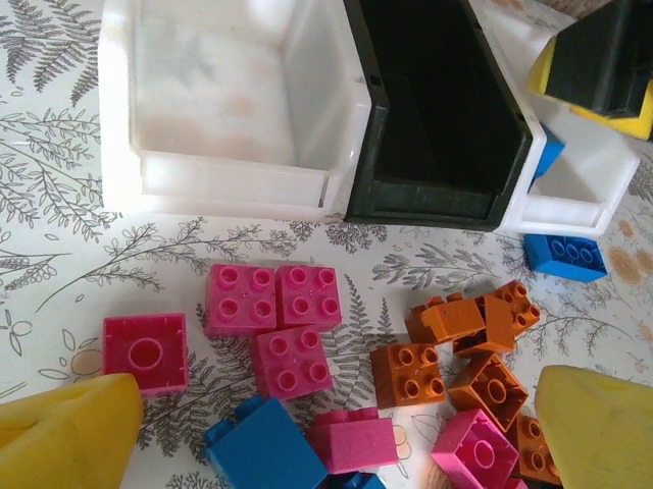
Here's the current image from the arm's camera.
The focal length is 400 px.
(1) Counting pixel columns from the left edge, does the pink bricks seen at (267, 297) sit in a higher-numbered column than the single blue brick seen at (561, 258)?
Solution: No
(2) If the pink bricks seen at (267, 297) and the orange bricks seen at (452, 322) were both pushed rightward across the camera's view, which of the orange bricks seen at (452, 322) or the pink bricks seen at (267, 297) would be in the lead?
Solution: The orange bricks
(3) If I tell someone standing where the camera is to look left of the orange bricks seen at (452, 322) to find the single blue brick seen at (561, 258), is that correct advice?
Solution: No
